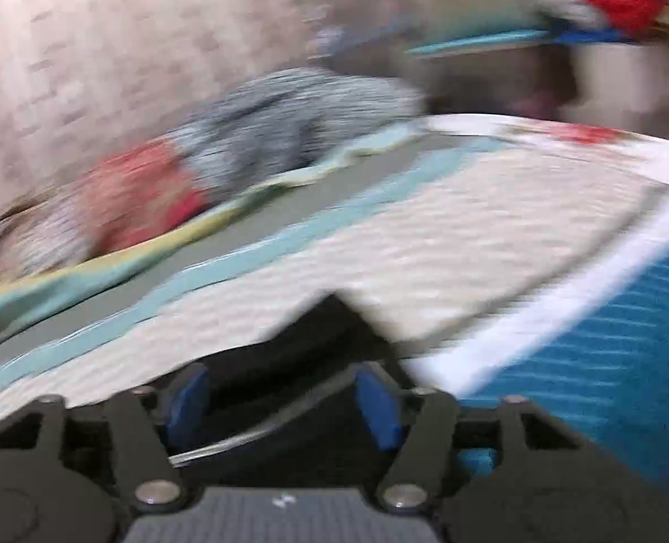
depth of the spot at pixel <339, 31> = 49 in.
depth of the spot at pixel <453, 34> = 29 in.
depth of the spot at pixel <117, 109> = 48 in.
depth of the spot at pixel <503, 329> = 10 in.
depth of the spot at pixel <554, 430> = 3 in.
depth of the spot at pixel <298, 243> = 21 in.
